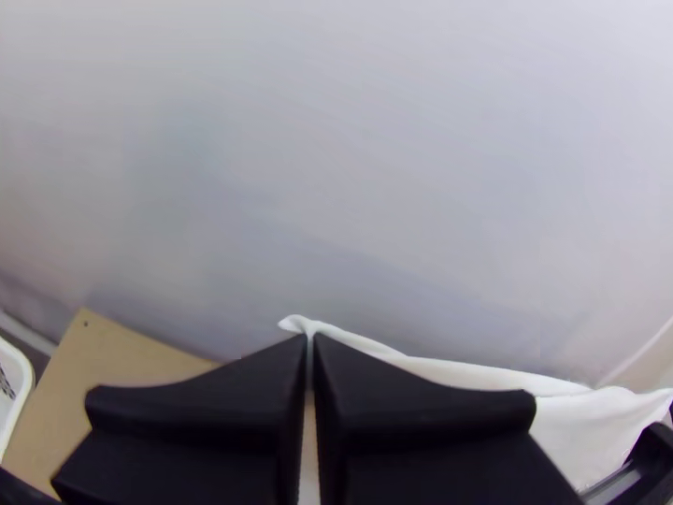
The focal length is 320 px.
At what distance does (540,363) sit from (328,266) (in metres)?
0.555

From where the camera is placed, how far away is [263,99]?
29.1 cm

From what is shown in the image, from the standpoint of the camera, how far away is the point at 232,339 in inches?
20.25

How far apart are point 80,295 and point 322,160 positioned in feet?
1.685

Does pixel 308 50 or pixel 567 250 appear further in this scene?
pixel 567 250

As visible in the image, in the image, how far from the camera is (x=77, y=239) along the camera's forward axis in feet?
1.273

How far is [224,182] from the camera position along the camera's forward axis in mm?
347

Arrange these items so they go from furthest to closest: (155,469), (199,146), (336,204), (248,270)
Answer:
(248,270)
(336,204)
(199,146)
(155,469)

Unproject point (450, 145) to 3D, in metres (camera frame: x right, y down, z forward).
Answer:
(0.125, -0.116, 0.322)

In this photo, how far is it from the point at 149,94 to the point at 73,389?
405 mm

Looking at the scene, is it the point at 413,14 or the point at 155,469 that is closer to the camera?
the point at 155,469

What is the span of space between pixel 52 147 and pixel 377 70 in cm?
42.1

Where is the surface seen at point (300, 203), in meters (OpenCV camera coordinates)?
(-0.041, -0.056, 0.366)

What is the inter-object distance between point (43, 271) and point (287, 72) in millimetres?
578

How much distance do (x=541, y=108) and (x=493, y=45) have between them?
0.093 meters

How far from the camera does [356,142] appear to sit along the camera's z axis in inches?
12.67

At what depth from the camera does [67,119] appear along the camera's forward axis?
27.2 cm

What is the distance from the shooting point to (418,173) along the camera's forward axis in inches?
13.53

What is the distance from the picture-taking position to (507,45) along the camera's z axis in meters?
0.248

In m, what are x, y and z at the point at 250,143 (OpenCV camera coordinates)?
(-0.089, -0.116, 0.319)

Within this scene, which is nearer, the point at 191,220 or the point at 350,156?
the point at 350,156

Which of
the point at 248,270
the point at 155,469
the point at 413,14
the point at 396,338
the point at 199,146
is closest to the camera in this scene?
the point at 155,469

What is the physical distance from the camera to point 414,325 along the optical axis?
0.497 metres
